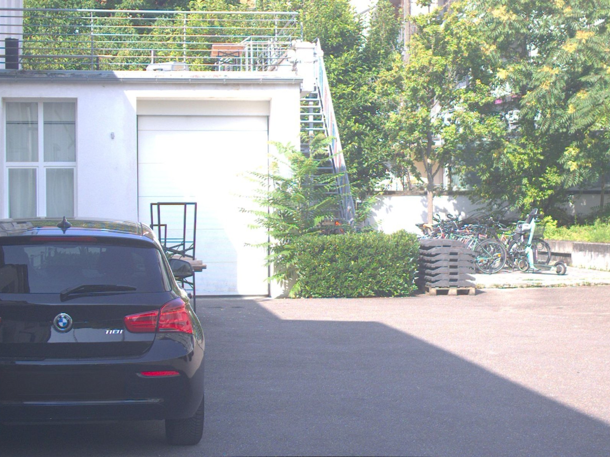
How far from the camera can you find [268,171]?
24.4m

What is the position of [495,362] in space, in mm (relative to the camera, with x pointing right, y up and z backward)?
(1884, -1317, -12908)

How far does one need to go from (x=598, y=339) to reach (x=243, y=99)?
10.8 m

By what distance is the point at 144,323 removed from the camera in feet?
25.1

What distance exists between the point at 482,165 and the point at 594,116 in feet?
14.8

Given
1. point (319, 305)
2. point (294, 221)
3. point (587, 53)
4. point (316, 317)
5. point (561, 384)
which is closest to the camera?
point (561, 384)

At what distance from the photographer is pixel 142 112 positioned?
76.9 ft

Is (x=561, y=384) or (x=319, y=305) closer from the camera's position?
(x=561, y=384)

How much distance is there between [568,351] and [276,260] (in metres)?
10.9

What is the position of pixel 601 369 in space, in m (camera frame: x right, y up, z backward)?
(2.81, -1.33, -12.39)

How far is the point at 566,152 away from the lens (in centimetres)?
3225

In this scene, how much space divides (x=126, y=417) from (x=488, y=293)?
1635 centimetres

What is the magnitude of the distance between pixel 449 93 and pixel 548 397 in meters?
20.7

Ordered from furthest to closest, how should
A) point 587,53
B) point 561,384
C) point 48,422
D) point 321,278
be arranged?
point 587,53 → point 321,278 → point 561,384 → point 48,422

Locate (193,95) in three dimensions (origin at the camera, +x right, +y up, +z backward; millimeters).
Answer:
(-2007, 2388, -23553)

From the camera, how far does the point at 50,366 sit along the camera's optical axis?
7496mm

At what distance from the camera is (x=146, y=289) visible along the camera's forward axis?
766cm

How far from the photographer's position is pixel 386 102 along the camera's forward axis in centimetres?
3581

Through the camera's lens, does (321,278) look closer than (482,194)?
Yes

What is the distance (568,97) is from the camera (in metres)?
30.3

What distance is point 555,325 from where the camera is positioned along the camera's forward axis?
1695 cm

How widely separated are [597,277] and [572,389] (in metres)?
14.8

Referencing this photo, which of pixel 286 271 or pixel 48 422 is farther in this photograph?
pixel 286 271
